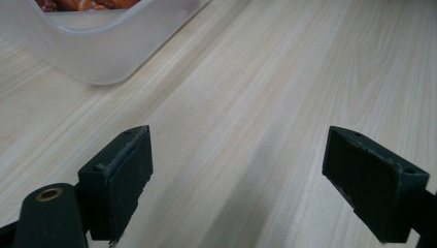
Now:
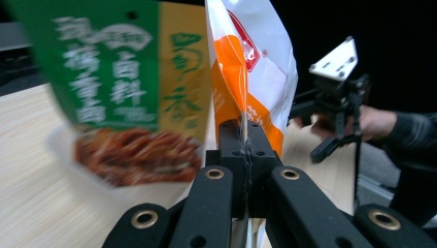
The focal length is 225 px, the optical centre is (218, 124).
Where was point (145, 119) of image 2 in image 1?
out of view
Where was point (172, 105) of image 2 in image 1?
out of view
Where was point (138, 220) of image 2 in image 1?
on the gripper
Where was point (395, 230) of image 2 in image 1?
on the gripper
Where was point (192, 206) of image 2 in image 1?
on the gripper
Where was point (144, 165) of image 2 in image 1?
out of view
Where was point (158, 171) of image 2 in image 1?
out of view
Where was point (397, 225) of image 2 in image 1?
on the gripper
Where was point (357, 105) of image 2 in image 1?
out of view
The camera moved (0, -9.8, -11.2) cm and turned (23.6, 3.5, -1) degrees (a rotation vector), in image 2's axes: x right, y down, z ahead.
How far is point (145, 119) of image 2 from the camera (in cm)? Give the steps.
Match in image 1: out of view, so can't triangulate
Estimated depth ≈ 24.0 cm
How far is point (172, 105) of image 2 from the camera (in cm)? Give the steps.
Match in image 1: out of view, so can't triangulate
Estimated depth ≈ 24.1 cm
